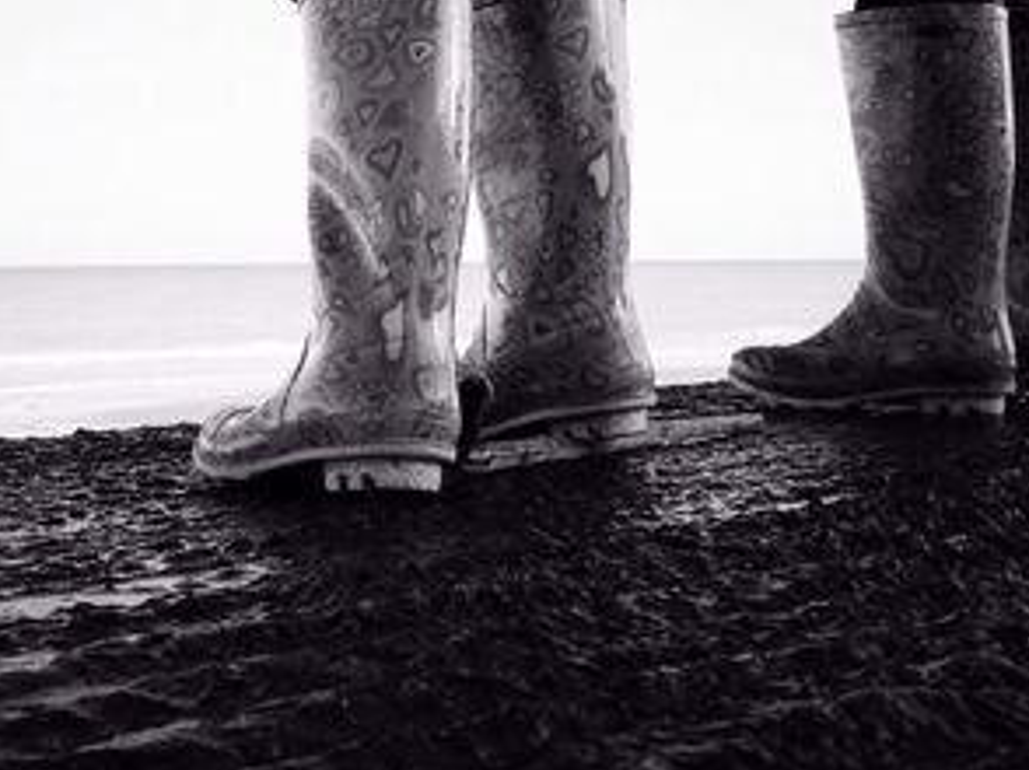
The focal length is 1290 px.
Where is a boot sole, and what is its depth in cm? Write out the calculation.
Location: (890, 400)
Edges: (729, 379), (1002, 404)
Apparent span = √((1002 − 729)² + (404 − 379)²) = 274 px
Actual span ≈ 22.5 cm
Distance = focal length × actual span ÷ apparent span = 1290 × 22.5 ÷ 274 = 105.9 cm
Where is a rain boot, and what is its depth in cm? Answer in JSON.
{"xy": [376, 232], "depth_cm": 77.4}
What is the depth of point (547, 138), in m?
0.896
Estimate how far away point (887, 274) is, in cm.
108.5
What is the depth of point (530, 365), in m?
0.899
